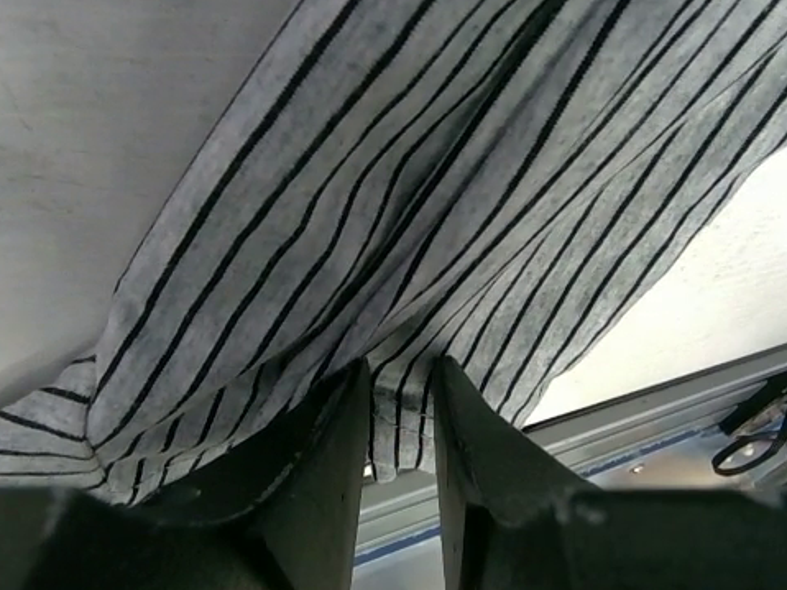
Along the direction of approach, how far does the striped cloth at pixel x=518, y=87 lie ahead of the tips?
-> 0.7 cm
The gripper must shift which way to line up with the striped cloth, left or right?
A. right
B. left
-> A.
